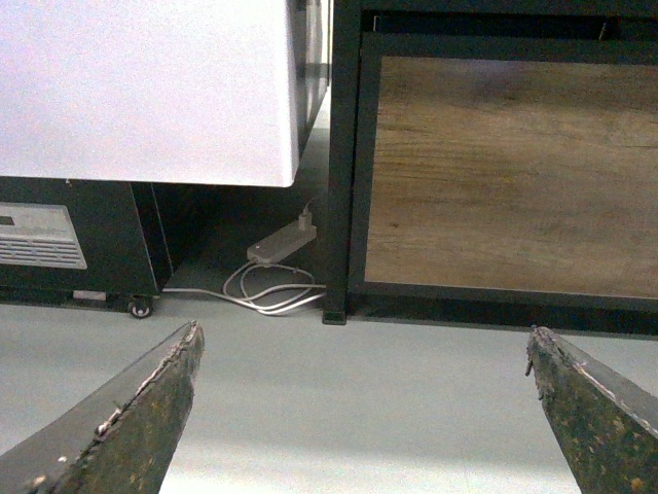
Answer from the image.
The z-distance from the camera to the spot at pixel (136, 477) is 7.3 centimeters.
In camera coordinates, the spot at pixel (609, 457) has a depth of 7.5 centimeters.
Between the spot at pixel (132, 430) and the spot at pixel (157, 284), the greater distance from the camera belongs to the spot at pixel (157, 284).
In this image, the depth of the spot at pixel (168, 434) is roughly 8.3 centimeters.
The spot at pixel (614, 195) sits 66.0 centimeters from the camera.
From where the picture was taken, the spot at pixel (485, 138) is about 62.8 centimeters away.
